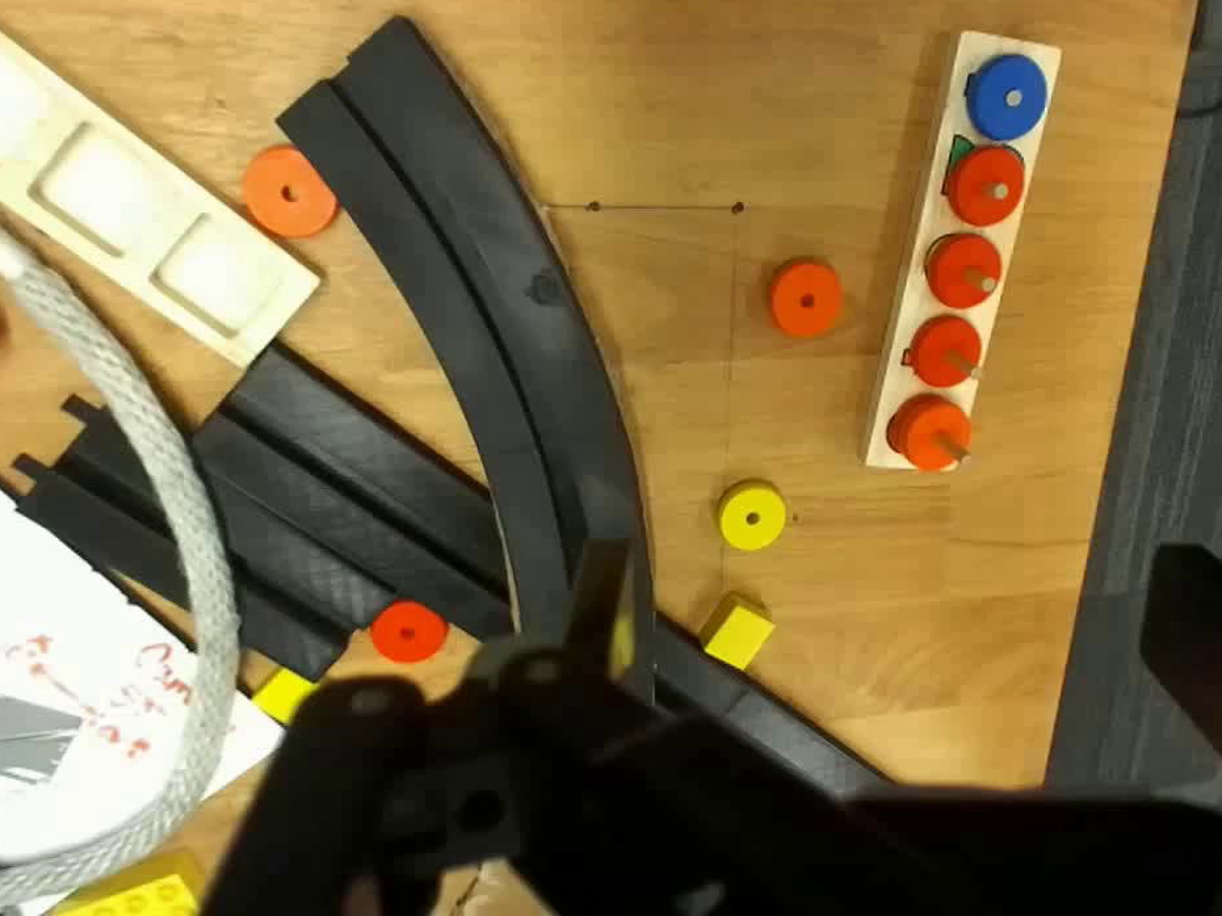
1. Asked which side of the orange disc at x=285, y=192 the blue disc at x=1008, y=84 is on, which answer would be the truth, right or left?
right
2. If the wrist camera were aimed at the orange disc at x=285, y=192, which way should it pan to aim at the blue disc at x=1008, y=84, right or left?
right
